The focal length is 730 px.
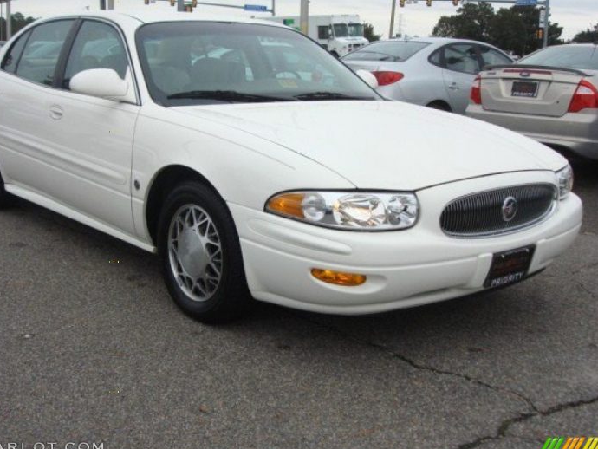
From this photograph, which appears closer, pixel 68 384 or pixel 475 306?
pixel 68 384

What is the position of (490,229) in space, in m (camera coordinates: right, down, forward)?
(0.85, 0.02, 3.24)

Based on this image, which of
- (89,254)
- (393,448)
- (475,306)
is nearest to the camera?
(393,448)

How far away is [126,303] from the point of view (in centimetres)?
386

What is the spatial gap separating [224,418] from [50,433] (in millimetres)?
627

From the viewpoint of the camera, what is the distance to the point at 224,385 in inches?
118

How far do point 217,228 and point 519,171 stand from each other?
4.68 ft

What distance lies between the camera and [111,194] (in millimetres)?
4042

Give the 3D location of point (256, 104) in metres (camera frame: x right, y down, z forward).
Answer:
(-0.23, -0.65, 3.93)

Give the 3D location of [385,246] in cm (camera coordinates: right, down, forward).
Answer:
(35, 9, 293)

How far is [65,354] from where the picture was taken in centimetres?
321

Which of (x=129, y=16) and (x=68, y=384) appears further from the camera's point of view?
(x=129, y=16)

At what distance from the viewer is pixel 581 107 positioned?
23.0ft

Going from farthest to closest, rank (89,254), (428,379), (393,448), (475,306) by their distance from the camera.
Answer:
(89,254)
(475,306)
(428,379)
(393,448)

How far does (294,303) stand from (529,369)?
107 centimetres

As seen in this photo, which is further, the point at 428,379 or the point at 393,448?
the point at 428,379

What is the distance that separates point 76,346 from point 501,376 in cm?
189

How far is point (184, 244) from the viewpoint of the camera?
3602 millimetres

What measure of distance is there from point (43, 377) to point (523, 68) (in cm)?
597

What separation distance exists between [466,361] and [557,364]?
1.32ft

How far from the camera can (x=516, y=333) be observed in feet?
11.8

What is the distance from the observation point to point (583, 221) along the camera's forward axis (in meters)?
6.04

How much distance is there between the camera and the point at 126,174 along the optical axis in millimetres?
3895
